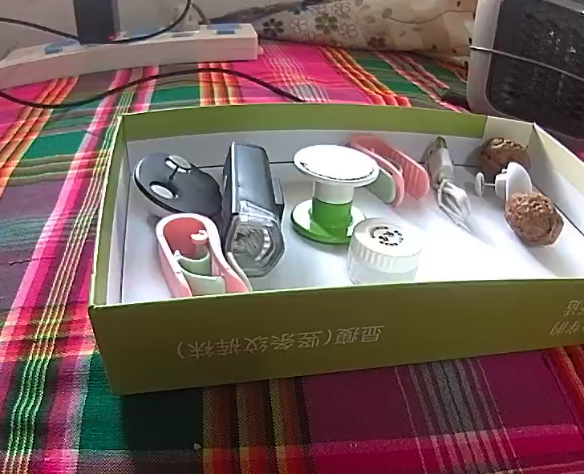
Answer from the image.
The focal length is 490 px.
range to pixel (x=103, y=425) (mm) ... 128
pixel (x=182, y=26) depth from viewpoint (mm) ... 457
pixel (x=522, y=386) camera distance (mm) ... 154
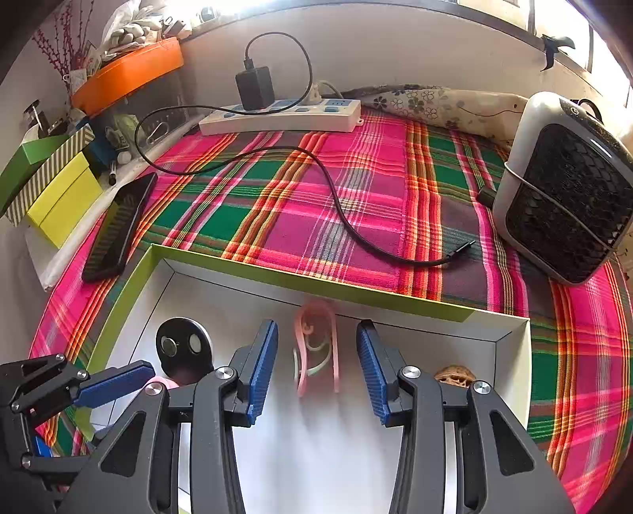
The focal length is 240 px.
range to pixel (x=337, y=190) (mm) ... 206
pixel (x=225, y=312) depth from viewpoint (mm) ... 148
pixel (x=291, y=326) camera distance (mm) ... 138
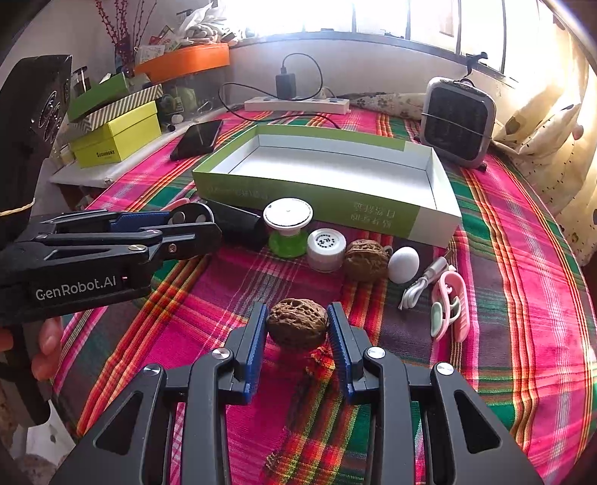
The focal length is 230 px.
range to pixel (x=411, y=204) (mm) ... 158
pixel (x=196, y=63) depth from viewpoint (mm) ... 412
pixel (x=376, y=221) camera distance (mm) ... 179
